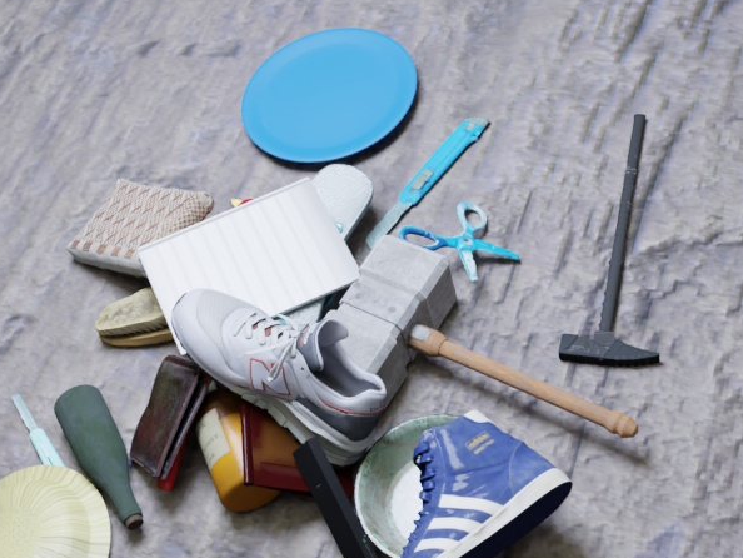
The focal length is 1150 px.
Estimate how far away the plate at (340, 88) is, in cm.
144.2
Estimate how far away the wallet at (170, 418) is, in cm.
119.0
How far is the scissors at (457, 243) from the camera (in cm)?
123.9
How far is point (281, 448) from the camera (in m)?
1.123
